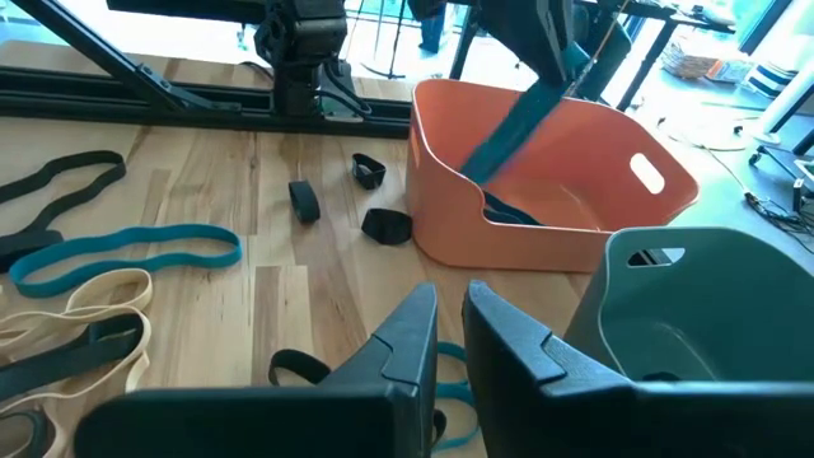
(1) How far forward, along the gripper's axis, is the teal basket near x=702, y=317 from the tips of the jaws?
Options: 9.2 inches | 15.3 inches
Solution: 9.2 inches
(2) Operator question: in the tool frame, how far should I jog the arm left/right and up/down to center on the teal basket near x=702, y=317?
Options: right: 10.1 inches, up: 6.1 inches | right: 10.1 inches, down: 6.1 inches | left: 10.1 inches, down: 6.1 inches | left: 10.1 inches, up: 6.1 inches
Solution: right: 10.1 inches, down: 6.1 inches
